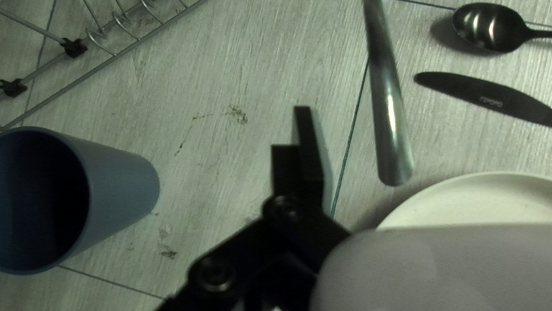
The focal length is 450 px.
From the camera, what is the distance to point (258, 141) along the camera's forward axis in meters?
0.406

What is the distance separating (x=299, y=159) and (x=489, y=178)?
293mm

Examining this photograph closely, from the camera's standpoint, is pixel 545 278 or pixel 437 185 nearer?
pixel 545 278

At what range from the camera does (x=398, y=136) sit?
0.177 m

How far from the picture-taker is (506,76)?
385mm

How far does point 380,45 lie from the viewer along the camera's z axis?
161 mm

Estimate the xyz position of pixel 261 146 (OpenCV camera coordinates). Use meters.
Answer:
(-0.013, -0.009, 0.406)

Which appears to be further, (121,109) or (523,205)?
(121,109)

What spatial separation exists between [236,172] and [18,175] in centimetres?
17.2

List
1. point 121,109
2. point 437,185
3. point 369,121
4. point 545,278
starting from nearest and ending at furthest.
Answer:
point 545,278 → point 437,185 → point 369,121 → point 121,109

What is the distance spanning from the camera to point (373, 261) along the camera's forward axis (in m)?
0.077

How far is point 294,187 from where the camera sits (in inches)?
4.73

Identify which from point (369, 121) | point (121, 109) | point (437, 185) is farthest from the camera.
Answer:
point (121, 109)

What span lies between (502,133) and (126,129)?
1.085ft

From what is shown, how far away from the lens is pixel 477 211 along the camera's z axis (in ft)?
1.248

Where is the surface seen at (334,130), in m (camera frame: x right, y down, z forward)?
(0.051, -0.023, 0.398)

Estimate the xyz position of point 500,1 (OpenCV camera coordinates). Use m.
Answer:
(0.192, -0.132, 0.388)

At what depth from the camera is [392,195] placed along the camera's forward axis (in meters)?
0.392

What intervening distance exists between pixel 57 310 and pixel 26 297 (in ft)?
0.111

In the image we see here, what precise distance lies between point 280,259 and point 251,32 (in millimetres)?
337

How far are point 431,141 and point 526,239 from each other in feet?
1.059

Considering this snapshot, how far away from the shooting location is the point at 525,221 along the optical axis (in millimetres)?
376

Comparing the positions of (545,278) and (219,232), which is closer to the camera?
(545,278)
